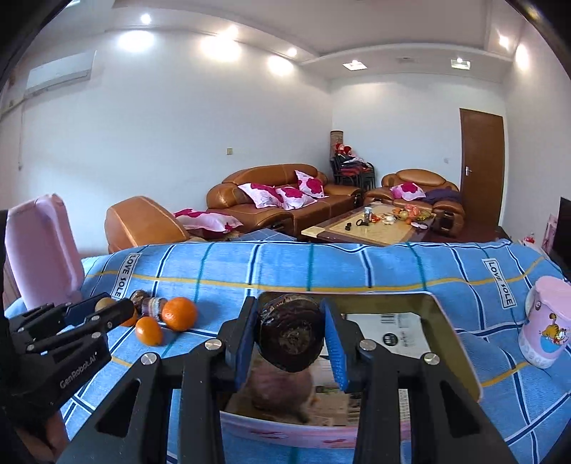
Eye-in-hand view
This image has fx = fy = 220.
From the viewpoint of this photo, the point at [316, 167] is 12.5 feet away.
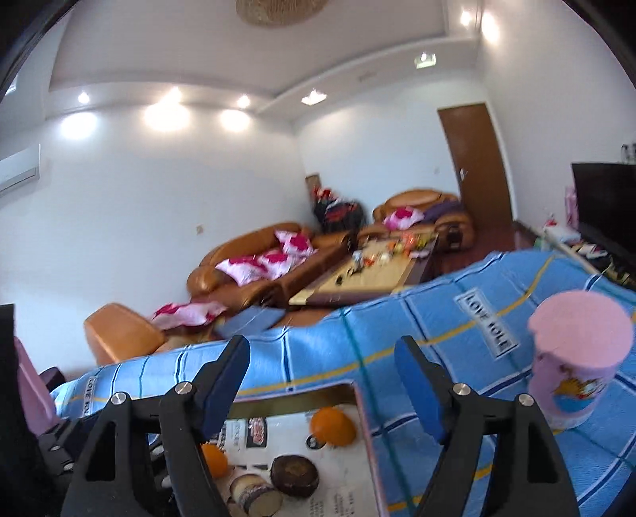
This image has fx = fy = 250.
From the viewpoint of this photo, the point at [289, 88] is 9.7 feet away.
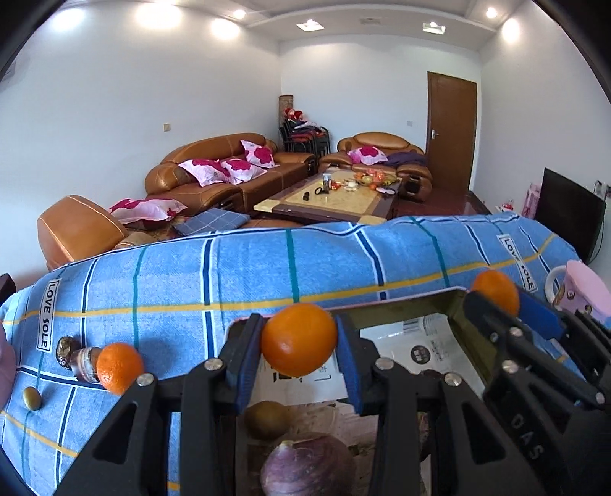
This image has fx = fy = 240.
From the viewpoint of this photo, the point at [191, 82] is 6.3 feet away.
